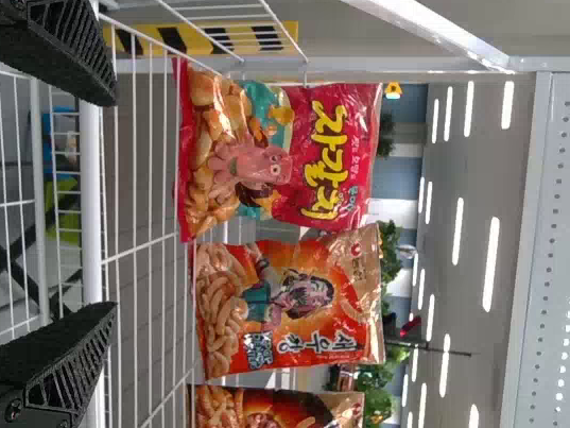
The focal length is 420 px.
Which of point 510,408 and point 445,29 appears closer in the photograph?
point 445,29

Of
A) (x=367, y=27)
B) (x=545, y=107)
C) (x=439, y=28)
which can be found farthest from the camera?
(x=367, y=27)

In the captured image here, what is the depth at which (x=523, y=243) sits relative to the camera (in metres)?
0.454

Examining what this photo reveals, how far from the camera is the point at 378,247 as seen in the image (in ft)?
1.545

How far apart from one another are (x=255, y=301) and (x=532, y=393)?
1.103ft

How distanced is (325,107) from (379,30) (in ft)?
3.824

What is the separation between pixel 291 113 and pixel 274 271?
170mm

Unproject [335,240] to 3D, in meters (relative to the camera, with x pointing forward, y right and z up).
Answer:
(0.463, 0.056, -0.029)

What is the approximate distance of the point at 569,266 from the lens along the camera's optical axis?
450 millimetres

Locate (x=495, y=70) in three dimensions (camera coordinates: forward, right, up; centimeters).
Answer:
(43.6, 22.2, 15.2)

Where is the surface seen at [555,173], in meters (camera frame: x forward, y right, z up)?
(0.439, 0.286, 0.043)

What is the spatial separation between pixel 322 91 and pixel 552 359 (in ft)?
1.278

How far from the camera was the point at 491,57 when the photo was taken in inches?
15.62

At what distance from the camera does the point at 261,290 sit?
455 millimetres

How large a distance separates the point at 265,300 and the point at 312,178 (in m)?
0.142

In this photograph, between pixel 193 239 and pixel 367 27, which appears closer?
pixel 193 239

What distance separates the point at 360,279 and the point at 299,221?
0.317 ft

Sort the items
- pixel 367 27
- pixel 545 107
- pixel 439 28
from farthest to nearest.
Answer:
pixel 367 27 > pixel 545 107 > pixel 439 28

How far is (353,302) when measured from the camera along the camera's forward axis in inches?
18.43

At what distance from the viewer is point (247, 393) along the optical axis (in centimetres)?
49.0

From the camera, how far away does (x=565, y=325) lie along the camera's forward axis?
45.9 cm

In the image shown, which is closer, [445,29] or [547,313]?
[445,29]

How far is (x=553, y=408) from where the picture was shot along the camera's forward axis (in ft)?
1.556
